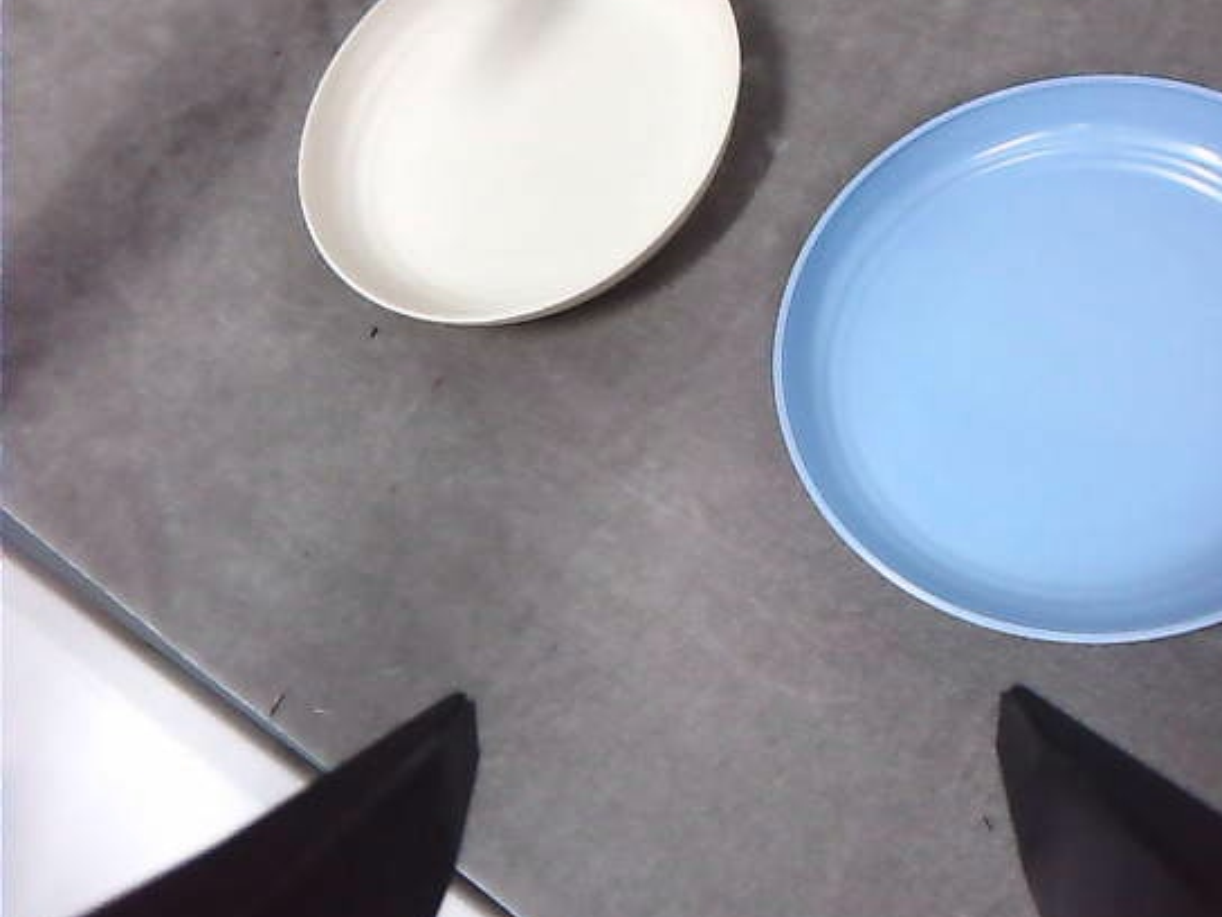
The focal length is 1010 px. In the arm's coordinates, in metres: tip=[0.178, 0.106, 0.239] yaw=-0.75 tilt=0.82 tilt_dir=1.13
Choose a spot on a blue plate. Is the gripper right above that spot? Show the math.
Blue plate: pixel (1101, 349)
Spot straight below the gripper: (943, 837)
Offset right in the image ≈ 0.066 m
Offset up in the image ≈ 0.157 m
Image right, in the arm's axes = (cos(yaw), sin(yaw)) = (cos(-0.75), sin(-0.75)) = (0.732, -0.682)
Image up, in the arm's axes = (-sin(yaw), cos(yaw)) = (0.682, 0.732)
Move = offset right × image right + offset up × image up = 0.066 × (0.732, -0.682) + 0.157 × (0.682, 0.732) = (0.155, 0.070) m
Goal = tip + move = (0.178, 0.106) + (0.155, 0.070) = (0.333, 0.176) m
Length of the move = √(0.155² + 0.070²) = 0.170 m
Lined up (within 0.02 m)? 0.170 ≥ 0.02, so no
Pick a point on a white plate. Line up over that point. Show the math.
White plate: pixel (522, 126)
Spot straight below the gripper: (943, 837)
Offset right in the image ≈ -0.159 m
Offset up in the image ≈ 0.294 m
Image right, in the arm's axes = (cos(yaw), sin(yaw)) = (cos(-0.75), sin(-0.75)) = (0.732, -0.682)
Image up, in the arm's axes = (-sin(yaw), cos(yaw)) = (0.682, 0.732)
Move = offset right × image right + offset up × image up = -0.159 × (0.732, -0.682) + 0.294 × (0.682, 0.732) = (0.084, 0.324) m
Goal = tip + move = (0.178, 0.106) + (0.084, 0.324) = (0.262, 0.430) m
Length of the move = √(0.084² + 0.324²) = 0.335 m
Lined up to begin with (within 0.02 m)? 0.335 ≥ 0.02, so no
